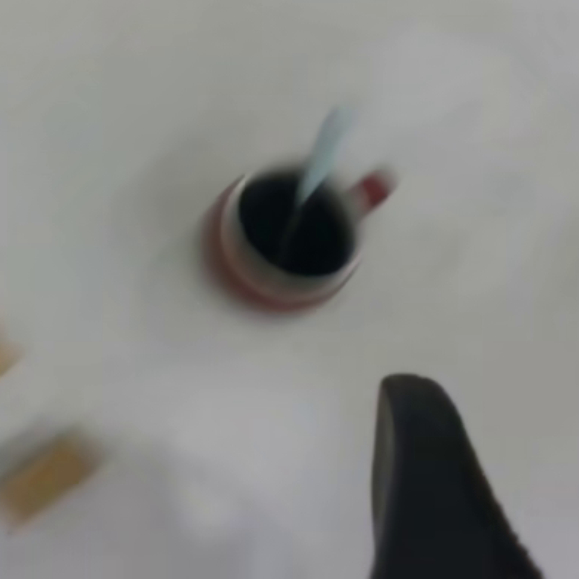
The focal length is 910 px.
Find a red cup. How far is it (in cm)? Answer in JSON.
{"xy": [284, 256], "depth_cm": 50.5}
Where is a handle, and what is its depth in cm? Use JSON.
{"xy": [377, 186], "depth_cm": 60.9}
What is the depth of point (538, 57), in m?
0.649
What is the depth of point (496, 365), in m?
0.592
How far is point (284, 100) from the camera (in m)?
0.633
